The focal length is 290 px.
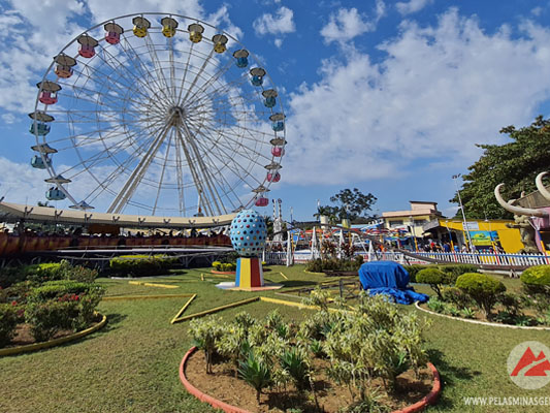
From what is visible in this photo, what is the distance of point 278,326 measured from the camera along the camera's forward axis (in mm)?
6050

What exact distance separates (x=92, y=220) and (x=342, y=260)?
2164 cm

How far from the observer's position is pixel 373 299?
6.83 metres

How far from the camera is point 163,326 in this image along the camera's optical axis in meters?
7.36

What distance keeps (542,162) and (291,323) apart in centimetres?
3259

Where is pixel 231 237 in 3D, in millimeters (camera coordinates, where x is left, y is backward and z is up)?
(2336, -14933, -1654)

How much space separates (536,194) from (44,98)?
38.9 meters

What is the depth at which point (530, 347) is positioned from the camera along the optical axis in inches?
250

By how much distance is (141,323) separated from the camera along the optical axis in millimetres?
7672

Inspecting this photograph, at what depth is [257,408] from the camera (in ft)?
12.5

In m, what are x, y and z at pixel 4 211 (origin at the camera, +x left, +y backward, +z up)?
(19.78, -19.31, -0.36)

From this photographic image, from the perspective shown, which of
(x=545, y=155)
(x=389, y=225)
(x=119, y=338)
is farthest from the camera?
(x=389, y=225)

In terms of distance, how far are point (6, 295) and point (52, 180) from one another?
694 inches

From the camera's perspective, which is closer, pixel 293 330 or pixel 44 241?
pixel 293 330

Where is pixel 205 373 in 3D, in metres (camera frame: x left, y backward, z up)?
(1.19, -4.81, -2.83)

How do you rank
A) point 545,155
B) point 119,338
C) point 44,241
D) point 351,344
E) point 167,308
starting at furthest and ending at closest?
1. point 545,155
2. point 44,241
3. point 167,308
4. point 119,338
5. point 351,344

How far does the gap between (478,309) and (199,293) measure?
9.62 meters

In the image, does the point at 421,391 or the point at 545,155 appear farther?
the point at 545,155

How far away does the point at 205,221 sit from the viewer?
99.7 feet

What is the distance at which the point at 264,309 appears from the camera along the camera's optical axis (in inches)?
375

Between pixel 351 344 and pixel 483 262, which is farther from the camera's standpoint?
pixel 483 262

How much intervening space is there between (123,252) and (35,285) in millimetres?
10124

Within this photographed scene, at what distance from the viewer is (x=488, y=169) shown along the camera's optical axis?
32.4 meters
